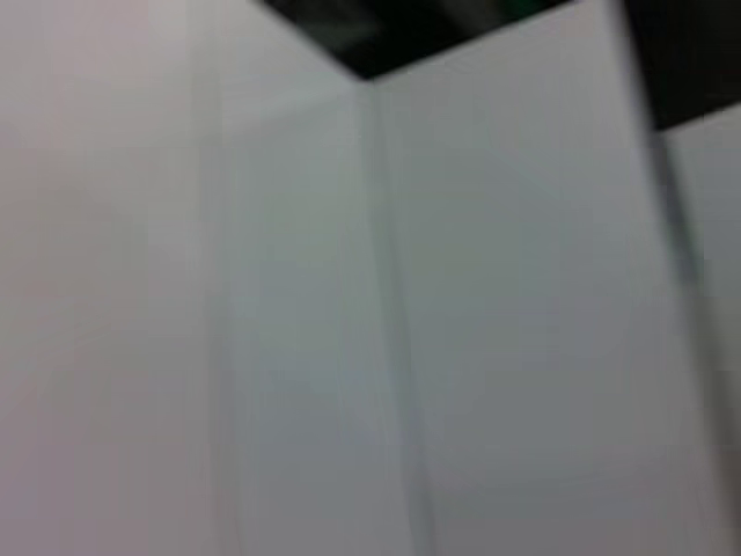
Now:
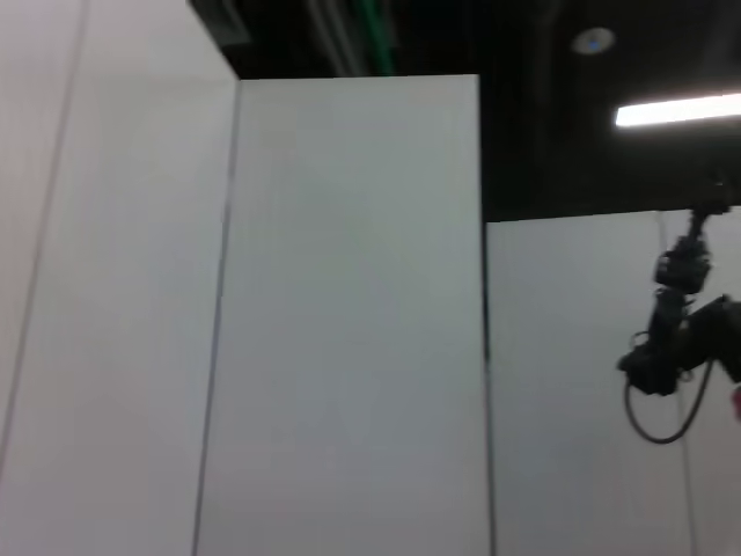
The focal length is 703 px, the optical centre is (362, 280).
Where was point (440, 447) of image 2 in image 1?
[666, 392]
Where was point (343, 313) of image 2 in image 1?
[525, 279]
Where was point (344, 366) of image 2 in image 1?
[540, 332]
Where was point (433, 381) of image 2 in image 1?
[640, 326]
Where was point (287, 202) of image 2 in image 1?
[440, 184]
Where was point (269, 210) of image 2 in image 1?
[424, 197]
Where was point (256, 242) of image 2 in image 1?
[421, 232]
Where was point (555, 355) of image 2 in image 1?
out of view
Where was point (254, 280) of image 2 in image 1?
[429, 270]
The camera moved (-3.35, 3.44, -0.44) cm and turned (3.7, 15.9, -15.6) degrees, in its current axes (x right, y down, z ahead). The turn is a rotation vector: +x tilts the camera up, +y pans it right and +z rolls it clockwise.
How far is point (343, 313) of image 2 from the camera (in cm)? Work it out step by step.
In image 1: (525, 279)
Lens distortion: small
With the camera's turn undone = (525, 279) rotated by (-3.7, -15.9, 15.6) degrees = (318, 340)
Parallax in y = 340 - 313 = 27 px
Pixels from centre = 340 - 280 = 60 px
Depth = (focal length · move down - pixels from centre · move ahead) / parallax = (703 · 3.44 - 60 · (-0.44)) / 27 = (2418.32 - (-26.4)) / 27 = 2444.72 / 27 = 90.5 cm
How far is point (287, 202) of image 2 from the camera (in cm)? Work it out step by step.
In image 1: (440, 184)
Lens distortion: small
With the camera's turn undone = (440, 184) rotated by (-3.7, -15.9, 15.6) degrees = (263, 227)
Parallax in y = 227 - 202 = 25 px
Pixels from centre = 227 - 280 = -53 px
Depth = (focal length · move down - pixels from centre · move ahead) / parallax = (703 · 3.44 - (-53) · (-0.44)) / 25 = (2418.32 - 23.32) / 25 = 2395 / 25 = 95.8 cm
